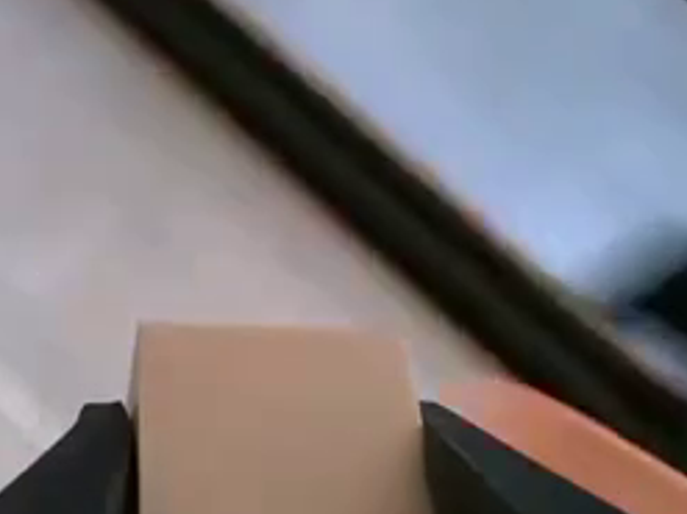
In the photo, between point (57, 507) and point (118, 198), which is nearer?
point (57, 507)

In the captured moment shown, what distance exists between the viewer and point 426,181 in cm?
30.2

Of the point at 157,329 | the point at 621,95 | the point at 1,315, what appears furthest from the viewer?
the point at 621,95

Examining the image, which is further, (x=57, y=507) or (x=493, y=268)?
(x=493, y=268)

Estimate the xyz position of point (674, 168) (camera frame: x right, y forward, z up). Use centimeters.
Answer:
(16.3, 49.8, 4.4)

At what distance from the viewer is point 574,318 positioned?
29.4cm

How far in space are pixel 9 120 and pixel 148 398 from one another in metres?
0.215

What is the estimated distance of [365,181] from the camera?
0.966 feet

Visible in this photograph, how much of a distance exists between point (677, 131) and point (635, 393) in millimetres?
263

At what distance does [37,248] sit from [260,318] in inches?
2.81

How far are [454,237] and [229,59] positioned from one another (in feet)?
0.306

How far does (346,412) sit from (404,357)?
1.0cm

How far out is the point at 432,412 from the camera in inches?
4.14

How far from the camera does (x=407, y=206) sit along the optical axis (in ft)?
0.970

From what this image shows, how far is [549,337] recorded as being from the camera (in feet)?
0.945

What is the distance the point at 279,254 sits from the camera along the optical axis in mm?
288

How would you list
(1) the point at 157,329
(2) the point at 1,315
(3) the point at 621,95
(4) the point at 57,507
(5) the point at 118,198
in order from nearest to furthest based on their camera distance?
1. (4) the point at 57,507
2. (1) the point at 157,329
3. (2) the point at 1,315
4. (5) the point at 118,198
5. (3) the point at 621,95

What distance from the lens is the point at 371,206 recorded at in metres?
0.293

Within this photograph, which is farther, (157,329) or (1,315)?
(1,315)

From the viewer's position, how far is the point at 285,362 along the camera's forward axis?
9.7 centimetres

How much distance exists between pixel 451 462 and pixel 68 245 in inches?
7.93

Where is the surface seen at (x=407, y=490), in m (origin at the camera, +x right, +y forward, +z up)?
(0.006, 0.094, -0.024)

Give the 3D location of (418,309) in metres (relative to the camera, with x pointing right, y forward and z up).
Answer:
(0.022, 0.293, -0.017)
